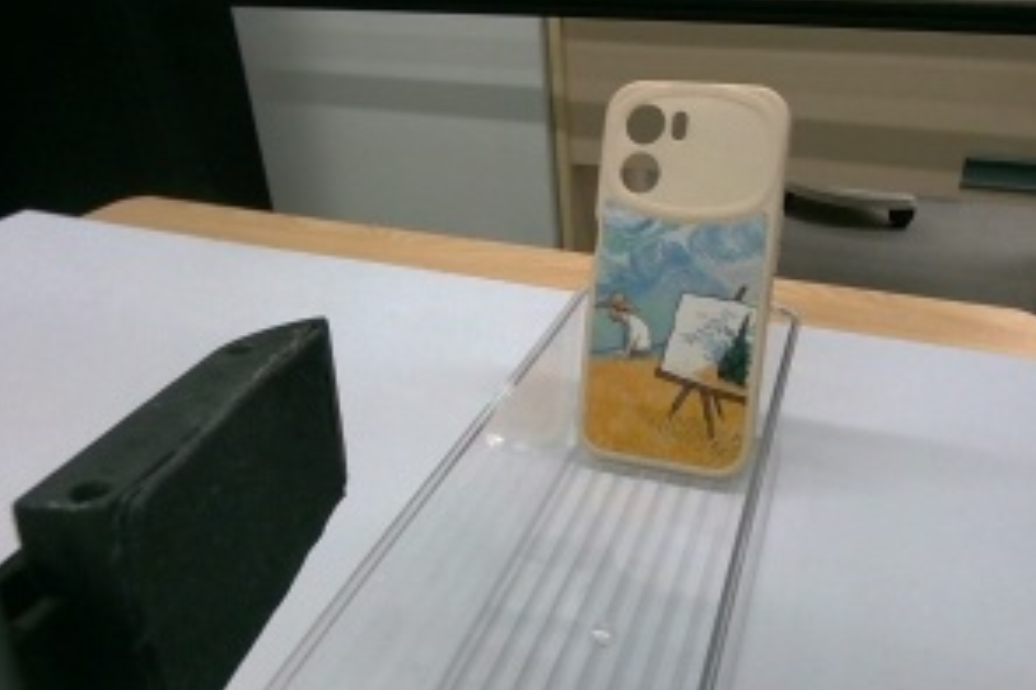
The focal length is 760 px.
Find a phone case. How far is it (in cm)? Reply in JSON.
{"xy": [687, 211], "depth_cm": 32.6}
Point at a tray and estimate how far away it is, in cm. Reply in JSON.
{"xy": [540, 593], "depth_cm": 28.4}
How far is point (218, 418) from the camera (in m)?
0.068
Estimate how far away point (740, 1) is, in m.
1.070
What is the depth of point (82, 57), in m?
1.441
